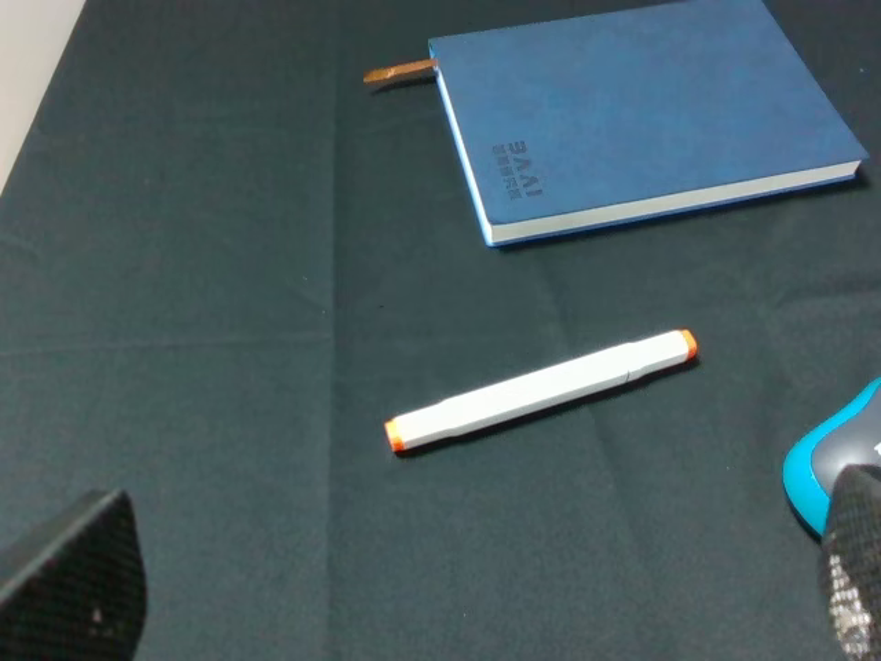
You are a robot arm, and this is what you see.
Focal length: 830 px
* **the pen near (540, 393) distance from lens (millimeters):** 375
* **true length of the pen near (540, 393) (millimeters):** 151
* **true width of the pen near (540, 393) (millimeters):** 18
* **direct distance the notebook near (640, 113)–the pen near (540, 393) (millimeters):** 188
